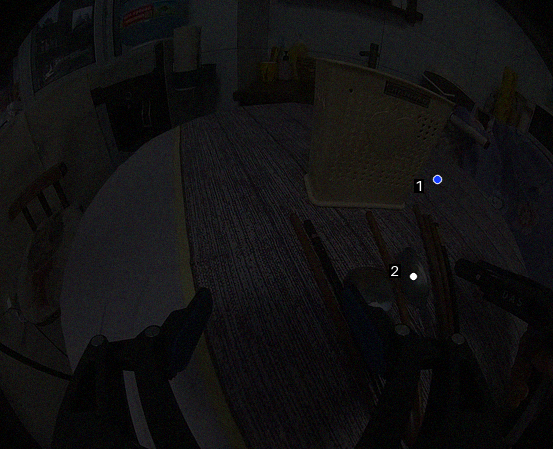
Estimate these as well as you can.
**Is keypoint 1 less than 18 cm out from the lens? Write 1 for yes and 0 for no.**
0

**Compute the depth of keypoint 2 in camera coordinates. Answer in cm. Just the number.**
16.2

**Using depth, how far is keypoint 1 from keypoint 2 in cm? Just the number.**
27.2

